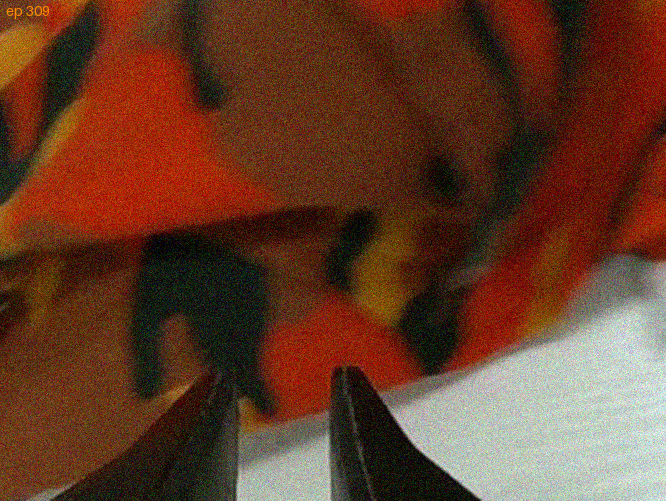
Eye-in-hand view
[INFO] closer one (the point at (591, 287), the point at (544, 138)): point at (544, 138)
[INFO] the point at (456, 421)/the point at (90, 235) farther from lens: point at (456, 421)
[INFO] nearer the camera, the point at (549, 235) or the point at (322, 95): point at (322, 95)
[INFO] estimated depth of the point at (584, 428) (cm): 27.6
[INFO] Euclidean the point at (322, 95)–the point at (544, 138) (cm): 5.3
